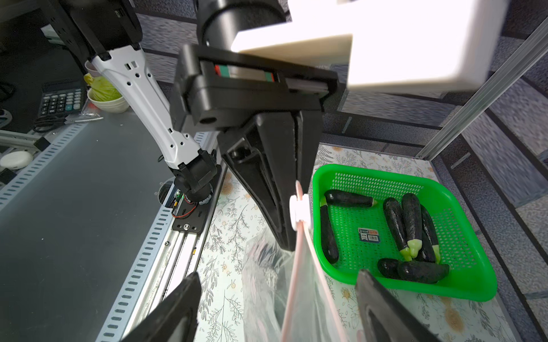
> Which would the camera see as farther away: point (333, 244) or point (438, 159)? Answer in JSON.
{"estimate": "point (438, 159)"}
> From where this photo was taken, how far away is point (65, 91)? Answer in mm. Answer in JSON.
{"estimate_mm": 654}
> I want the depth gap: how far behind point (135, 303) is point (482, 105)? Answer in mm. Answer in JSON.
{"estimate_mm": 183}
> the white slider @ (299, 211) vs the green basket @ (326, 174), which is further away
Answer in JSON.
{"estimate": "green basket"}
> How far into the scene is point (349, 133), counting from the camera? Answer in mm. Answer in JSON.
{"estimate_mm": 713}
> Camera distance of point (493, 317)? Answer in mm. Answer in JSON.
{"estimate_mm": 433}
